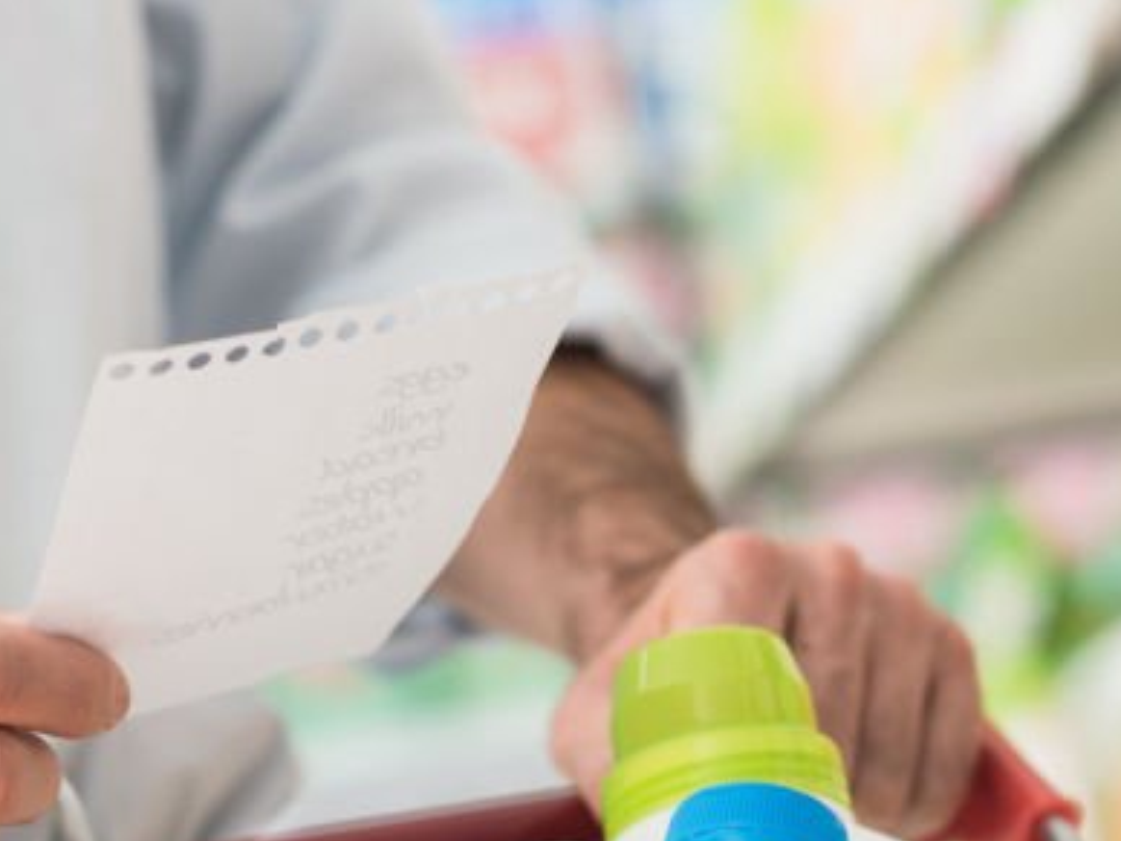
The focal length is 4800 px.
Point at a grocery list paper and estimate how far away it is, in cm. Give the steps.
Position in the image: (290, 484)
Endpoints: (41, 625), (573, 290)
Size in pixels = sqrt((573 - 41)^2 + (625 - 290)^2) = 629 px
True size ≈ 14.5 cm
Distance = focal length * true size / size in pixels = 4800 * 14.5 / 629 = 110.7 cm
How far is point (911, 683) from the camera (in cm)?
132.3
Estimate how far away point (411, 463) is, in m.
1.12
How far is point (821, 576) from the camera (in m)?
1.32
